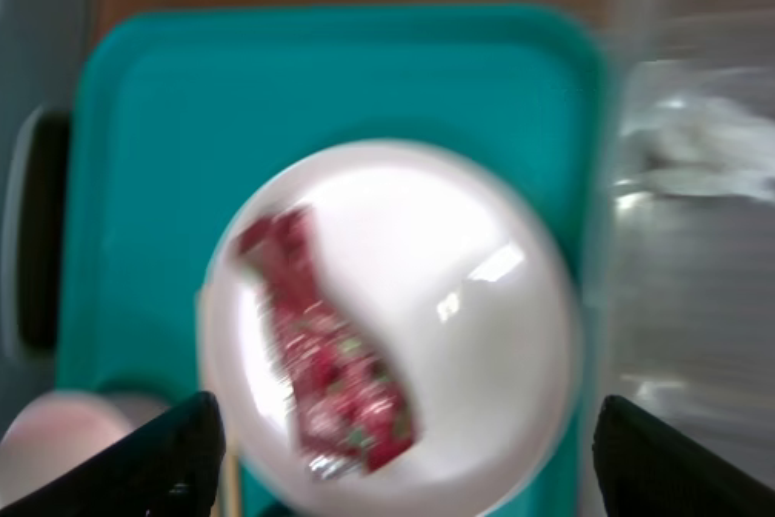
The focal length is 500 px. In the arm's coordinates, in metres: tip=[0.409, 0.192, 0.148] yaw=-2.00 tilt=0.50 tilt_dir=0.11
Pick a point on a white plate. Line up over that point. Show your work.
White plate: pixel (443, 273)
Going straight down, the gripper lands at: (493, 312)
Offset right in the image ≈ -0.024 m
Offset up in the image ≈ 0.017 m
Image right, in the arm's axes = (cos(yaw), sin(yaw)) = (cos(-2.00), sin(-2.00)) = (-0.416, -0.909)
Image up, in the arm's axes = (-sin(yaw), cos(yaw)) = (0.909, -0.416)
Move = offset right * image right + offset up * image up = -0.024 * (-0.416, -0.909) + 0.017 * (0.909, -0.416) = (0.025, 0.015) m
Target = tip + move = (0.409, 0.192) + (0.025, 0.015) = (0.434, 0.207) m
Length of the move = sqrt(0.025^2 + 0.015^2) = 0.029 m
Already lined up (within 0.02 m)? 0.029 >= 0.02, so no
